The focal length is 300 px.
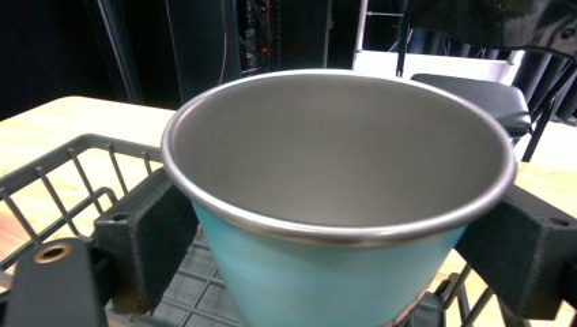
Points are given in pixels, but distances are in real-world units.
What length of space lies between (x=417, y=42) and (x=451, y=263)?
1885mm

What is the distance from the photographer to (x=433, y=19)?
794 mm

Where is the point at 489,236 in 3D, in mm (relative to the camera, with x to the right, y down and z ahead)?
(50, 18, 74)

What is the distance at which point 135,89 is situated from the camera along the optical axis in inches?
53.72

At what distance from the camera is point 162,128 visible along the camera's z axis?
16.19 inches

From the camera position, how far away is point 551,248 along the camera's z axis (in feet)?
0.198

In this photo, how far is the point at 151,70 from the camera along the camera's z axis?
136.2 centimetres

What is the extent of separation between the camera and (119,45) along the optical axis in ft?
4.048

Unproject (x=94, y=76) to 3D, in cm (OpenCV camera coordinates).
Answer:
(-85.4, -38.0, 129.7)

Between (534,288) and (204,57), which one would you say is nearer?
(534,288)

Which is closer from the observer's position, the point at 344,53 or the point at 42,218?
the point at 42,218

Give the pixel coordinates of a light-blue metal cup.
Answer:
(320,271)

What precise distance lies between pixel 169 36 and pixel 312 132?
134.0 cm

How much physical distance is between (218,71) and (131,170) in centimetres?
110.6

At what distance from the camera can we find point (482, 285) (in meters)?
0.213

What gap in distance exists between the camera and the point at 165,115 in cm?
44.8

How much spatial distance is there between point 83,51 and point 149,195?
4.919ft

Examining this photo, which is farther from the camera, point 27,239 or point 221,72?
point 221,72
